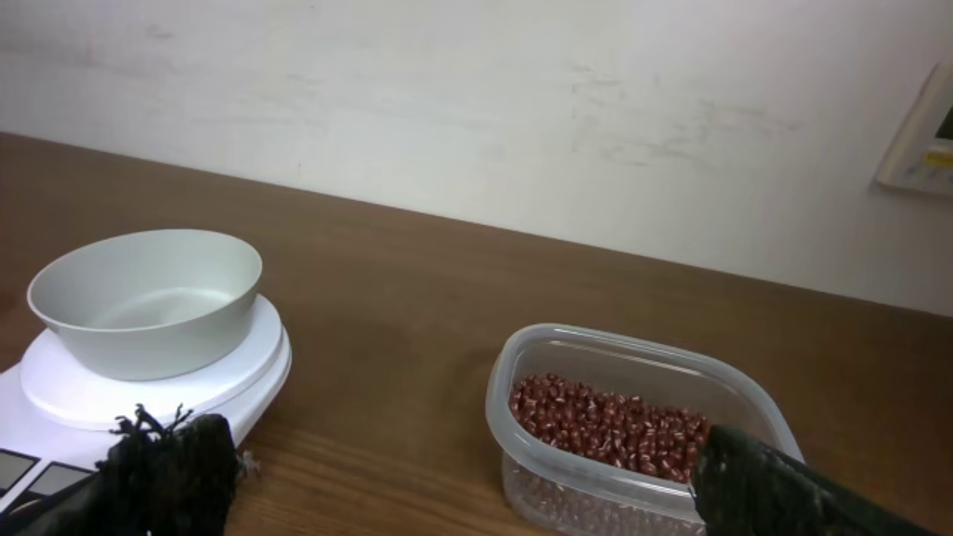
Lateral offset direction of the scale near [64, 402] relative to the TCP: left or right?
left
Lateral offset direction of the bowl near [143, 298] relative to the TCP: left or right?
left
Going 20 centimetres along the direction the fingers point: short of the scale near [64, 402] still?
no
If I'm looking through this camera, how far away is the bowl near [143, 298], in centimeters? Leave out the unit.
33.4
